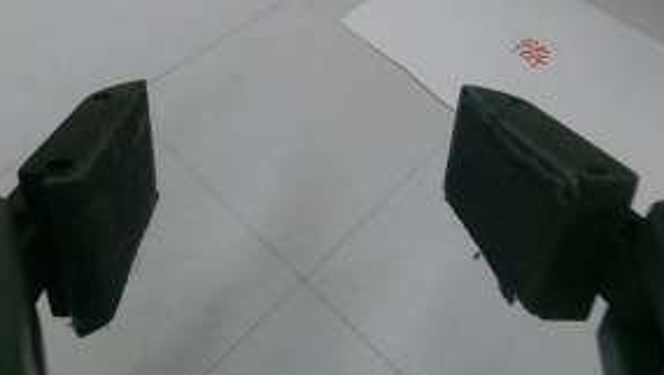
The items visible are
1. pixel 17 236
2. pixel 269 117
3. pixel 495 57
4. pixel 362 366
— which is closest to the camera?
pixel 17 236

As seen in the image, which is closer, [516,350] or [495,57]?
[516,350]

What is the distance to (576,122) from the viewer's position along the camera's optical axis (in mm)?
208

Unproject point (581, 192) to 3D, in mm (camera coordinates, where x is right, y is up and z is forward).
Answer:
(36, -1, 78)

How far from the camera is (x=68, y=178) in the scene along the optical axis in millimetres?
71

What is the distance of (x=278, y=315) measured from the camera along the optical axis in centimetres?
14.6

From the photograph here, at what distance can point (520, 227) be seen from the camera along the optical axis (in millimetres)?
91

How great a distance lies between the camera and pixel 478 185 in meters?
0.103

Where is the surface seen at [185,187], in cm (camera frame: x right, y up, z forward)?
(-4.8, 0.0, 16.2)

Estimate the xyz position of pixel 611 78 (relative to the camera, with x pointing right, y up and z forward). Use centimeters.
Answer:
(11.6, 4.6, 22.5)

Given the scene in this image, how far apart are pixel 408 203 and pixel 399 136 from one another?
1.12 inches

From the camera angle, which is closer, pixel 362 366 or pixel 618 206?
pixel 618 206

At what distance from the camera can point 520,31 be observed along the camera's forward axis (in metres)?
0.231

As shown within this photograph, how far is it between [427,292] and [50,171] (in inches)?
4.62

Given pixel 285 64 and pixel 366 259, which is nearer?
pixel 366 259

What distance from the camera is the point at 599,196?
7.9 centimetres

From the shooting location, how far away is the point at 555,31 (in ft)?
0.771

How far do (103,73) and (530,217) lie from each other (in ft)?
0.513

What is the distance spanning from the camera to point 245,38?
7.92 inches

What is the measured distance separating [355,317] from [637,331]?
8.6cm

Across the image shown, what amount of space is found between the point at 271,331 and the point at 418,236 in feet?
0.187

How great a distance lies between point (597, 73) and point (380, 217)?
12.4cm

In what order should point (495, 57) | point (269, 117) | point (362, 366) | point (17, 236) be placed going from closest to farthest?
1. point (17, 236)
2. point (362, 366)
3. point (269, 117)
4. point (495, 57)
